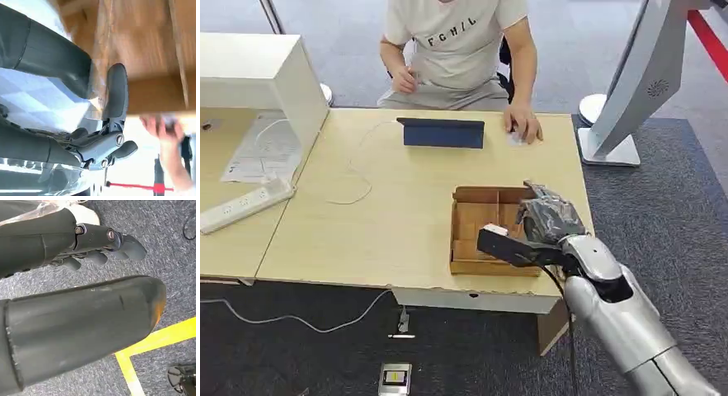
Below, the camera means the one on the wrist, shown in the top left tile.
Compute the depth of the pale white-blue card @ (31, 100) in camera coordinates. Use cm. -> I'd say 235 centimetres.
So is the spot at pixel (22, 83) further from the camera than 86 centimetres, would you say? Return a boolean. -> True
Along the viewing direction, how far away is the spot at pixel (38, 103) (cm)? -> That's 241 centimetres.
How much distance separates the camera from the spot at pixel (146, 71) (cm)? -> 24 centimetres or so.
